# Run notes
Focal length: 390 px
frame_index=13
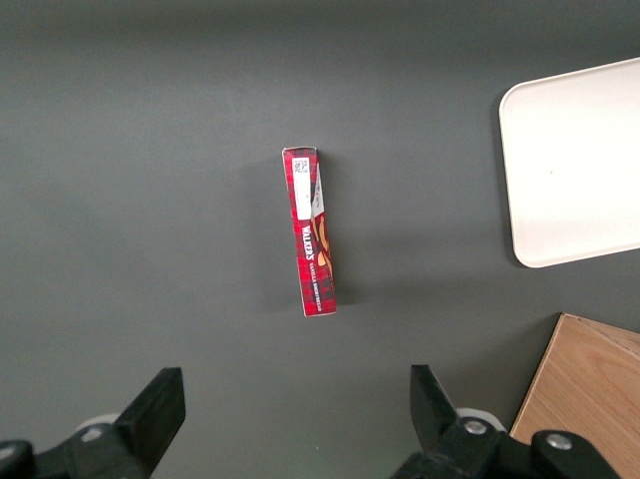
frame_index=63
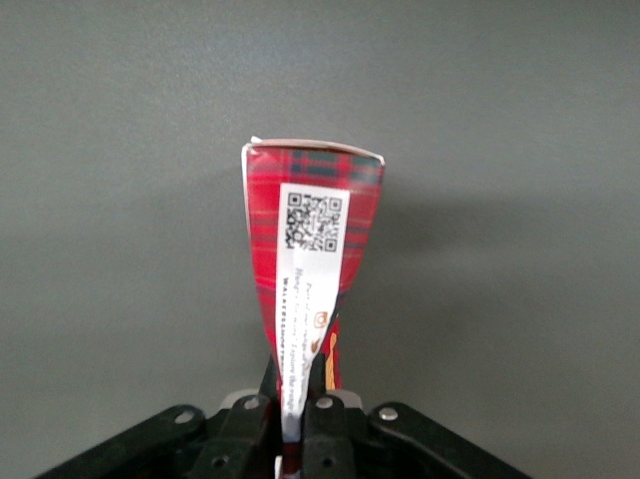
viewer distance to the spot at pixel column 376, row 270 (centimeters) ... 24.1
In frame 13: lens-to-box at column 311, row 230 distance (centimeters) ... 47.2
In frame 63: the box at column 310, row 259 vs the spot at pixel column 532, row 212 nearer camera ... box at column 310, row 259
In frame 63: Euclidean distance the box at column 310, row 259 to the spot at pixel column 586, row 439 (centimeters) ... 27.6
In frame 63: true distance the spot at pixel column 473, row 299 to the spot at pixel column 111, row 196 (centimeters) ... 23.2
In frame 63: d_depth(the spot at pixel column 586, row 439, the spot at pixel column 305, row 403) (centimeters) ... 14.9
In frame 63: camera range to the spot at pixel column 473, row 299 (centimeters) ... 24.5
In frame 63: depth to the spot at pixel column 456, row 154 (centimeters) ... 22.7
